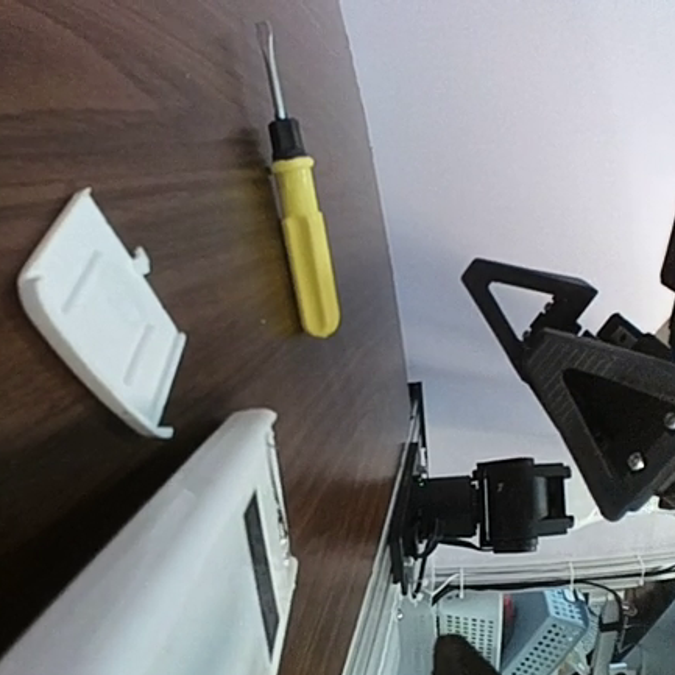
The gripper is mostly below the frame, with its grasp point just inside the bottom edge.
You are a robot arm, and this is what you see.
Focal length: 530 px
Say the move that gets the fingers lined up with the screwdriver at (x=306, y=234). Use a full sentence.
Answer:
The in-plane displacement between the gripper axis and the screwdriver at (x=306, y=234) amounts to 0.6 centimetres right and 5.7 centimetres up.
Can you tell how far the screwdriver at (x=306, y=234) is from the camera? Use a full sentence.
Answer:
In camera coordinates, the screwdriver at (x=306, y=234) has a depth of 22.0 centimetres.
